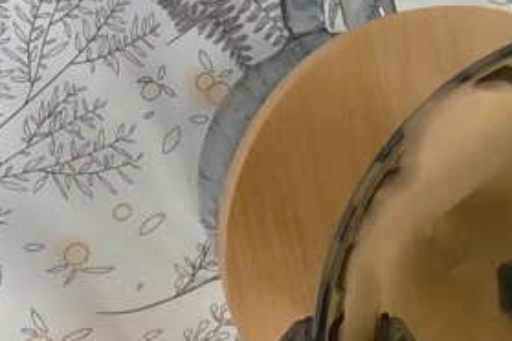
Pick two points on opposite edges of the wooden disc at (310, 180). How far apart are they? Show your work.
Physical span ≈ 9.1 cm
Opposite edges: (224, 288), (450, 6)
Apparent span = √((450 - 224)² + (288 - 6)²) = 361 px
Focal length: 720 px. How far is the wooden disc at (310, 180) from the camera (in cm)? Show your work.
Distance from the camera = focal length × physical span / apparent span = 720 × 9.1 / 361 = 18.1 cm
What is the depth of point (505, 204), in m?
0.169
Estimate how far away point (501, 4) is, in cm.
29.8
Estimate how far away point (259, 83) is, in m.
0.266
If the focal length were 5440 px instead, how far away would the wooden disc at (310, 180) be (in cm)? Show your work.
Distance from the camera = focal length × physical span / apparent span = 5440 × 9.1 / 361 = 137.1 cm
